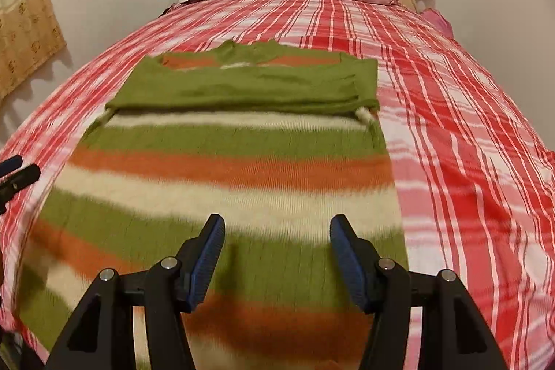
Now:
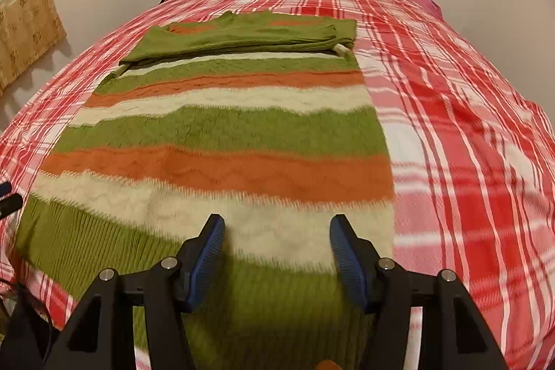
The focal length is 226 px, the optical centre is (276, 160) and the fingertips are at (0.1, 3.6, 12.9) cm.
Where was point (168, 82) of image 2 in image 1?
[154, 156]
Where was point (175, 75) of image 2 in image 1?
[164, 142]
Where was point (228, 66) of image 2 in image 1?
[224, 135]
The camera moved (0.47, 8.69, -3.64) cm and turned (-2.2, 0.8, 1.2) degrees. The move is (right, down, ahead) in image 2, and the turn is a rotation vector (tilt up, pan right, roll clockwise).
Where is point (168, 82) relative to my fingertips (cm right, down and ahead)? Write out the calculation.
Same point in image 1: (154, 156)
Lens distortion: too large to triangulate
Estimated depth ~ 24.9 cm
Right of the camera ~ -13.7 cm
Down from the camera ~ -9.9 cm
Offset = (right, down, depth) - fingertips = (-13.7, -9.9, 24.9) - (0.1, 3.6, 12.9) = (-13.8, -13.5, 12.0) cm
Between the fingers? no
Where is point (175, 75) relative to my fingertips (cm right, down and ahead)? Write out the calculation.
Same point in image 1: (164, 142)
Lens distortion: too large to triangulate
Estimated depth ~ 25.9 cm
Right of the camera ~ -13.2 cm
Down from the camera ~ -11.2 cm
Offset = (right, down, depth) - fingertips = (-13.2, -11.2, 25.9) - (0.1, 3.6, 12.9) = (-13.3, -14.8, 13.0) cm
Between the fingers? no
